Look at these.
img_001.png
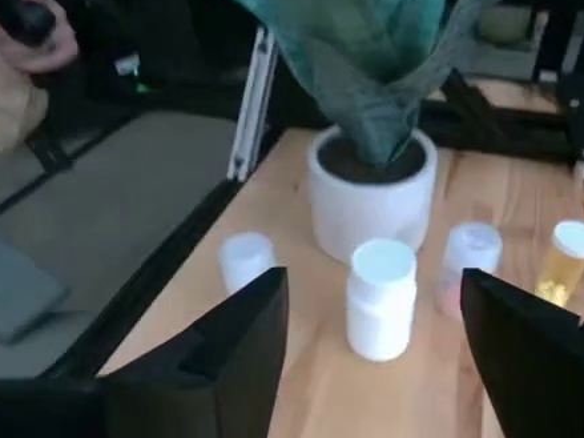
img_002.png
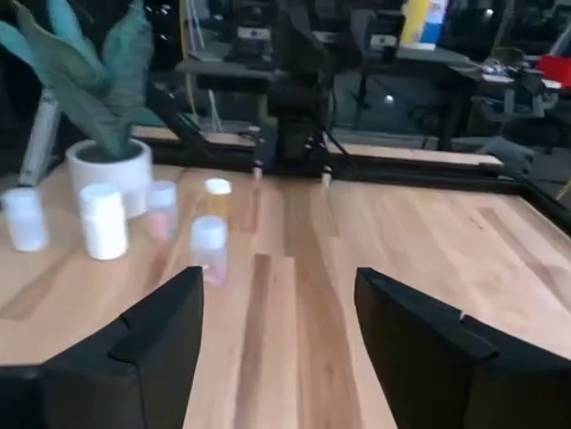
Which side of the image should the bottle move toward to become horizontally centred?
Right
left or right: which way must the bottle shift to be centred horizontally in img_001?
Left
